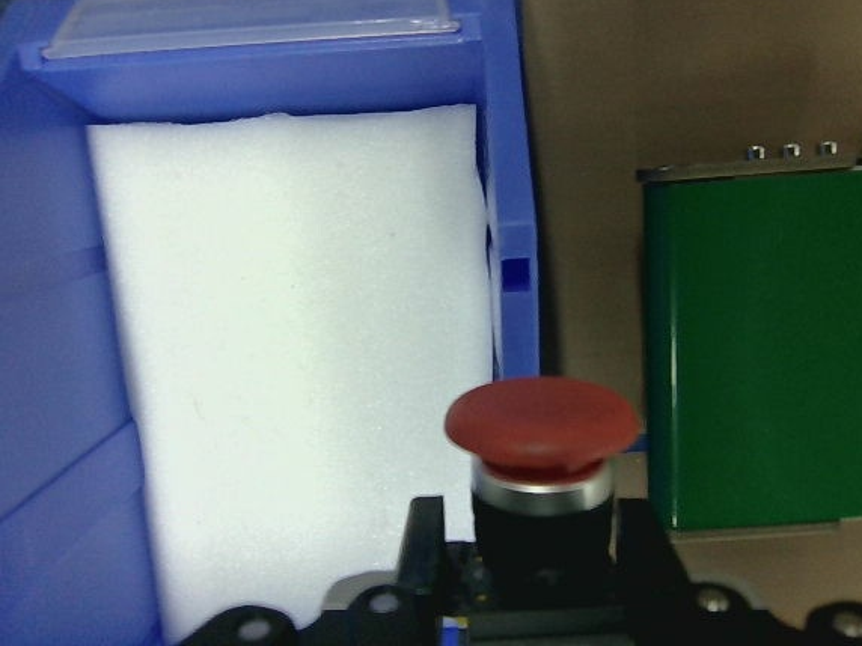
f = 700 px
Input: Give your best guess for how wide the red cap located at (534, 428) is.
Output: 41 millimeters
